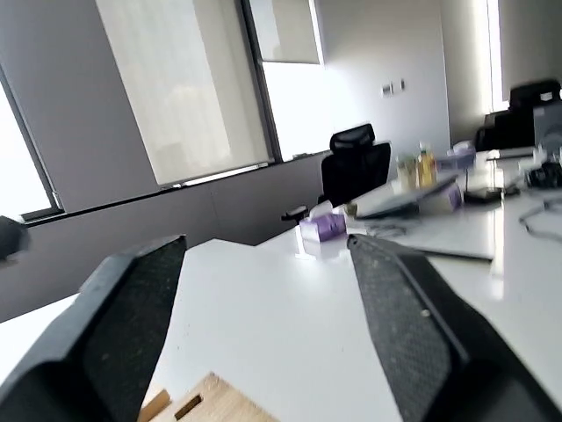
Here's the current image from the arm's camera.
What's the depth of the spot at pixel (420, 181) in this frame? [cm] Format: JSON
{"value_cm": 108.7}
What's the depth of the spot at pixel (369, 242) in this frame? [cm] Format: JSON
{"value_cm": 8.4}
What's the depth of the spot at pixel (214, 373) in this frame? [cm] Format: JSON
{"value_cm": 38.0}
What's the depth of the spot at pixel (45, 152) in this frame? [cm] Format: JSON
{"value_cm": 109.3}
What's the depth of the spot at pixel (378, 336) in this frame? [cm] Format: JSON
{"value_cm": 7.9}
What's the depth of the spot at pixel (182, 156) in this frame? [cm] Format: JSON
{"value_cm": 153.2}
